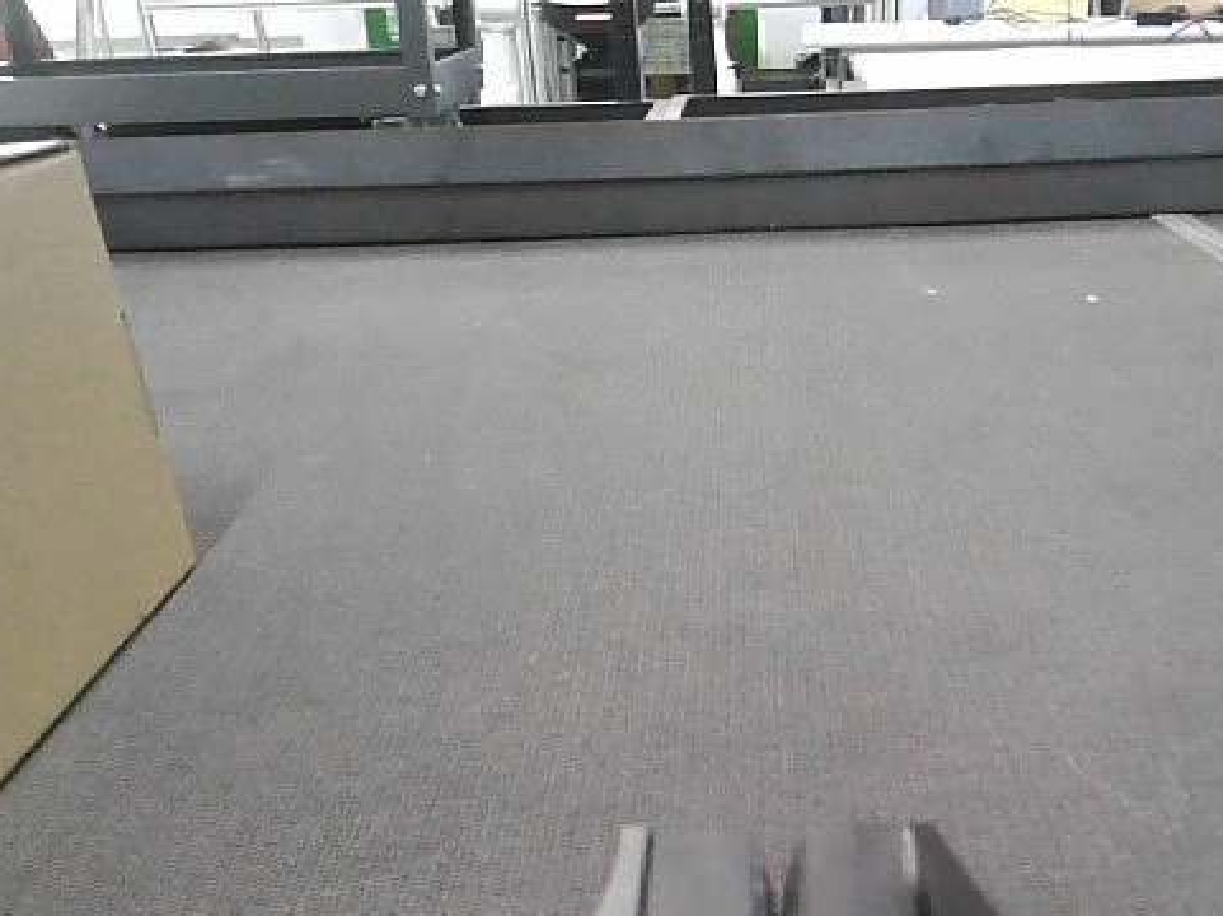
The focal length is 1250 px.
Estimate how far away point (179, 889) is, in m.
0.322
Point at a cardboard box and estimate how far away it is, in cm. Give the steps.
Location: (41, 487)
Endpoints: (73, 148), (73, 703)
Span in the image = 703 - 148 = 555 px
True span ≈ 17.9 cm
Depth = focal length · true span / span in the image = 1250 · 17.9 / 555 = 40.3 cm
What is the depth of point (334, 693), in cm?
40.2
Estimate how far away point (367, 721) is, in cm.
38.7
